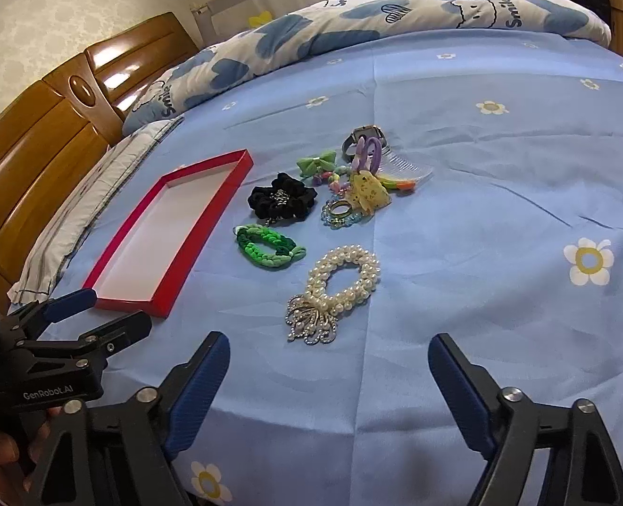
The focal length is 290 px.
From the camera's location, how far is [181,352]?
231 millimetres

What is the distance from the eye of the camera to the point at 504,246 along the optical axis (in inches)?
7.39

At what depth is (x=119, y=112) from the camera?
3.276 feet

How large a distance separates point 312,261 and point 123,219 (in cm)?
47.8

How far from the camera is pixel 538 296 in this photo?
15.0 centimetres

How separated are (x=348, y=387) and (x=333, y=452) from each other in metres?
0.042

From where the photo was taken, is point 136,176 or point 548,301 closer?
point 548,301

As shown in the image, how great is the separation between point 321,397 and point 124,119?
1.417 m

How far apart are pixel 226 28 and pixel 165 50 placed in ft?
1.385

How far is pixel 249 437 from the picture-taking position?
0.532 ft

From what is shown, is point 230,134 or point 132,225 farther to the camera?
point 230,134

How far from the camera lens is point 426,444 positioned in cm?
12.5

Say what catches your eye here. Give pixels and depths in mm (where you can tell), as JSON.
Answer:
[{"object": "wooden headboard", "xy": [38, 131]}, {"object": "blue-and-white quilt", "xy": [368, 18], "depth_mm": 670}, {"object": "watch", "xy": [370, 131]}, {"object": "brooch", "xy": [340, 286], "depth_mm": 221}, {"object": "green braided band", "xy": [269, 248]}, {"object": "empty red box", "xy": [164, 236], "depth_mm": 391}]

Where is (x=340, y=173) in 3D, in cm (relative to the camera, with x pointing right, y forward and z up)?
(3.3, 32.6, 9.2)

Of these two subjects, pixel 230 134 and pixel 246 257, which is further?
pixel 230 134

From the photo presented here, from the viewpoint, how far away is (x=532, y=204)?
202mm

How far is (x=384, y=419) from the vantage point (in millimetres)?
142

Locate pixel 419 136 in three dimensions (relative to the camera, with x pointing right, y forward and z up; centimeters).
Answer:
(13.7, 33.2, 15.1)
